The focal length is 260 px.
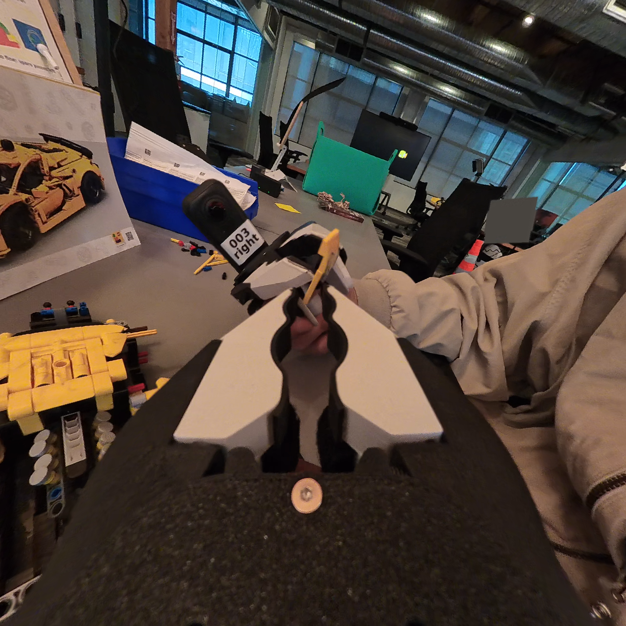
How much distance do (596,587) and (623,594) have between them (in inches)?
1.68

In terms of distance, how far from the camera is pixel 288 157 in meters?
3.151

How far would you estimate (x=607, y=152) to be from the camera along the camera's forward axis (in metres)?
4.398

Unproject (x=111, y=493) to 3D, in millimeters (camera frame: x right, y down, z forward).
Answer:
(-41, 37, 53)

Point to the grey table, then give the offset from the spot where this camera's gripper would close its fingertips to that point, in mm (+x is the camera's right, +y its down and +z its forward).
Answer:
[135, 291], offset (-222, -12, 177)

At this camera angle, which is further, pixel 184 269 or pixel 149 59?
pixel 149 59

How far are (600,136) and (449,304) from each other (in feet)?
22.771

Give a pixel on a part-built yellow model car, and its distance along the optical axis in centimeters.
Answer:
(64,369), 15.0 centimeters

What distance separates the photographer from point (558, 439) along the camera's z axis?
0.257 meters

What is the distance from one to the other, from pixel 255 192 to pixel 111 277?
15.88 inches

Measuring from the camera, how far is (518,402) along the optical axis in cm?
37.3

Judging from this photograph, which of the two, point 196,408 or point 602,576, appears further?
point 602,576

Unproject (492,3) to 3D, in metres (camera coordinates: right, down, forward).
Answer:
(2.273, -3.931, 3.332)

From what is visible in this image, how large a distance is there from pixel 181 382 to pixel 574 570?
370mm

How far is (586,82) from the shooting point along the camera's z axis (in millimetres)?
3730

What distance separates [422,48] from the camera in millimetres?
4257

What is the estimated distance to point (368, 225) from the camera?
1.192 m

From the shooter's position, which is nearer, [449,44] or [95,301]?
[95,301]

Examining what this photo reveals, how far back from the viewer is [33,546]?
12.5 cm
